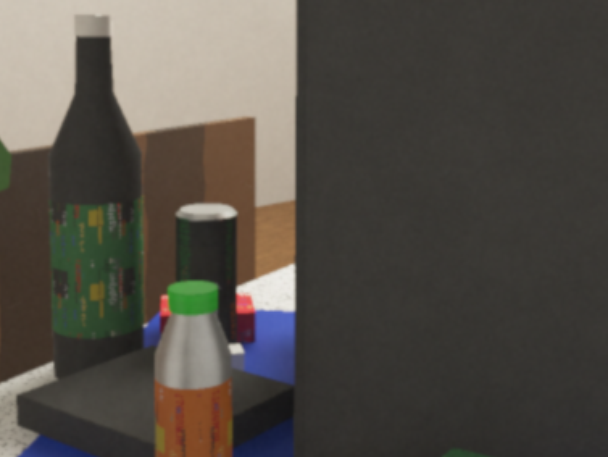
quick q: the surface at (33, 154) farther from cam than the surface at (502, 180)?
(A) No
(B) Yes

B

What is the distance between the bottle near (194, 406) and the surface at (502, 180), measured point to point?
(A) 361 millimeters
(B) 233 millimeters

B

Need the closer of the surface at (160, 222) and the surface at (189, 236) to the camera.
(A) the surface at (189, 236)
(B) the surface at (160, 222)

A

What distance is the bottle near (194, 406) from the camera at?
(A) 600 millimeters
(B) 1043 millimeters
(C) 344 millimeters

A

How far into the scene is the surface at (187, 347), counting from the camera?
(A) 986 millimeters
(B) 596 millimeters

B

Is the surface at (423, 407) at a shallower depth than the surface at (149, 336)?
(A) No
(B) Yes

B

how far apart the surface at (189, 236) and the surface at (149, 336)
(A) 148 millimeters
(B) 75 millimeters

A

